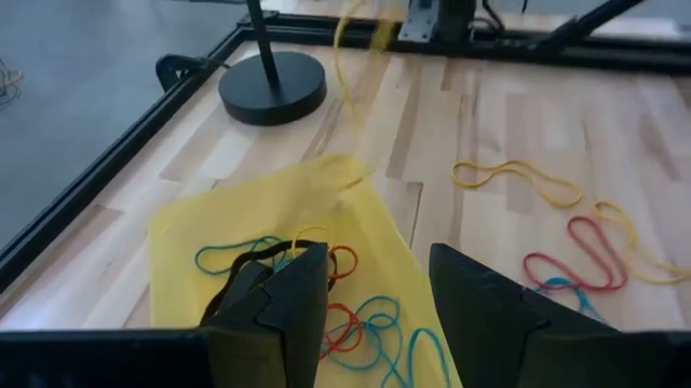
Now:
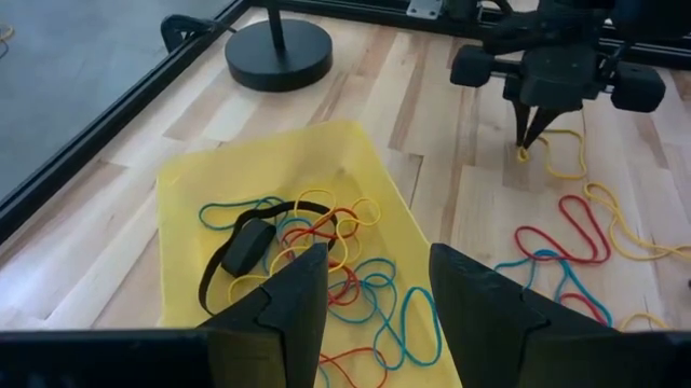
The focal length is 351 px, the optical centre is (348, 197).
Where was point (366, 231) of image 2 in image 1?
[366, 267]
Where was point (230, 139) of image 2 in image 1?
[226, 177]
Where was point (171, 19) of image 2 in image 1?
[165, 59]
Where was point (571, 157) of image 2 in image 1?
[577, 176]
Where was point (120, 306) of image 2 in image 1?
hidden
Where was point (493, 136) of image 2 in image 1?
[494, 158]
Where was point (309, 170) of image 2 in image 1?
[306, 206]
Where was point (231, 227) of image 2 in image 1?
[228, 271]
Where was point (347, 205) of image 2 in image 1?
[345, 242]
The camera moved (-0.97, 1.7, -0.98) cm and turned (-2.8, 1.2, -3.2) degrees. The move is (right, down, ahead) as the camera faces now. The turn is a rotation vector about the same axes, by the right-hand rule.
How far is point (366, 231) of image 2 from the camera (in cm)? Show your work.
Match in image 1: (366, 267)
Lens distortion: small
With the camera's turn undone = (366, 267) rotated by (2.8, -1.2, 3.2) degrees = (355, 250)
Shift in y = 250 − 231 = 19 px
Pixels from centre = 250 − 197 = 53 px
Depth = (focal length × move down − pixels from centre × move ahead) / shift = (351 × 1.7 − 53 × (-0.98)) / 19 = (596.7 − (-51.94)) / 19 = 648.64 / 19 = 34.1 cm
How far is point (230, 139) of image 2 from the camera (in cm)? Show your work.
Match in image 1: (226, 177)
Lens distortion: small
With the camera's turn undone = (226, 177) rotated by (2.8, -1.2, 3.2) degrees = (219, 152)
Shift in y = 152 − 139 = 13 px
Pixels from centre = 152 − 197 = -45 px
Depth = (focal length × move down − pixels from centre × move ahead) / shift = (351 × 1.7 − (-45) × (-0.98)) / 13 = (596.7 − 44.1) / 13 = 552.6 / 13 = 42.5 cm
